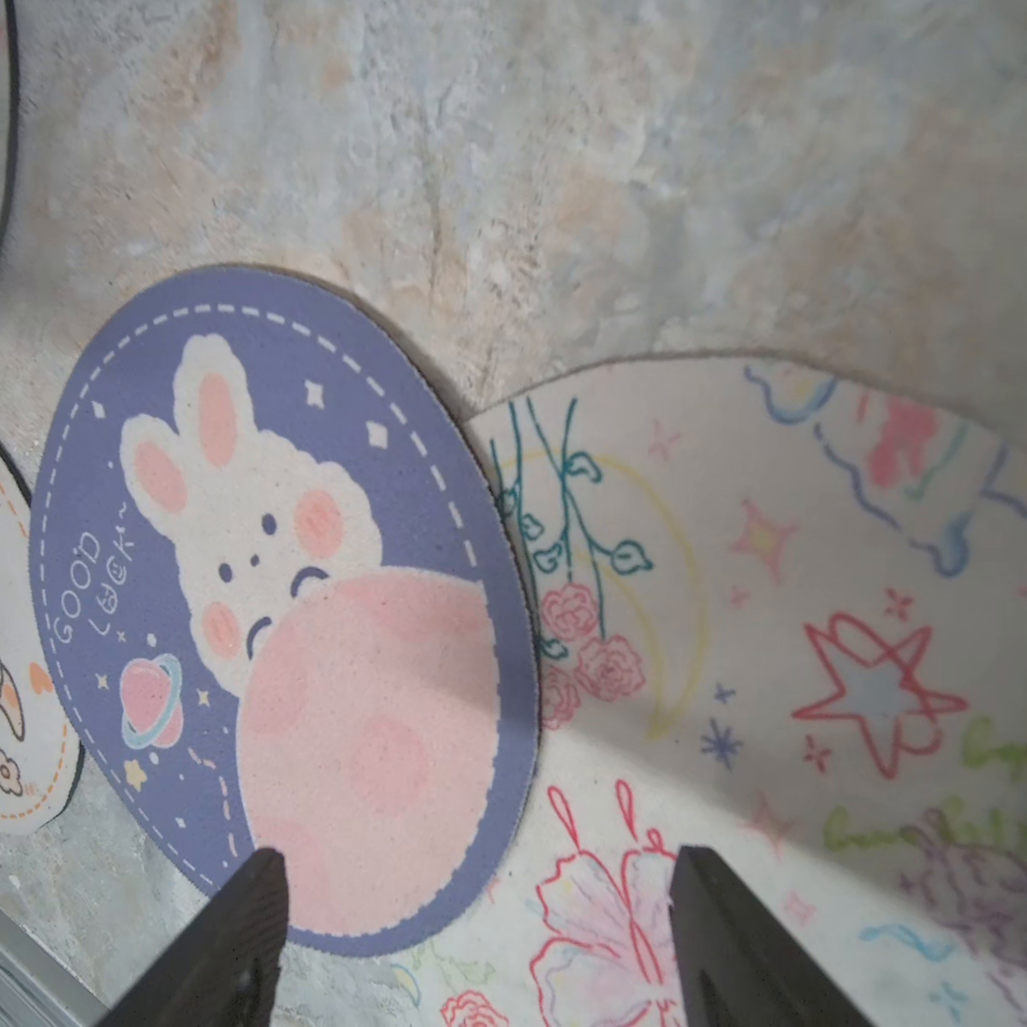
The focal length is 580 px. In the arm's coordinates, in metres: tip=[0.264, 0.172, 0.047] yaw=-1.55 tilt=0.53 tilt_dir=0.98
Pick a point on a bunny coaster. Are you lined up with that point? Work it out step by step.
Bunny coaster: at (270, 570)
Spot straight below the gripper: (554, 760)
Gap right in the picture ≈ -0.080 m
Gap up in the picture ≈ 0.033 m
Picture right, in the arm's axes = (cos(yaw), sin(yaw)) = (cos(-1.55), sin(-1.55)) = (0.021, -1.000)
Picture up, in the arm's axes = (-sin(yaw), cos(yaw)) = (1.000, 0.021)
Move = gap right × picture right + gap up × picture up = -0.080 × (0.021, -1.000) + 0.033 × (1.000, 0.021) = (0.031, 0.081) m
New position = tip + move = (0.264, 0.172) + (0.031, 0.081) = (0.295, 0.253) m
Distance to move = √(0.031² + 0.081²) = 0.087 m
Lined up (within 0.02 m)? 0.087 ≥ 0.02, so no
